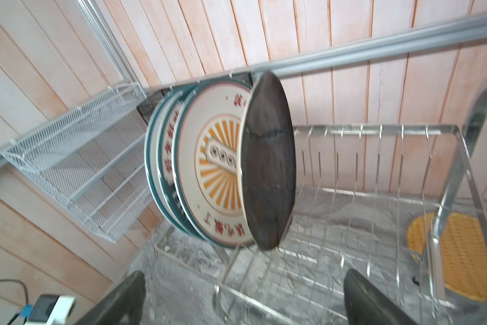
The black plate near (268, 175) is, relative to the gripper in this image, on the right.
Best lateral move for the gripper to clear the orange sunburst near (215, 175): right.
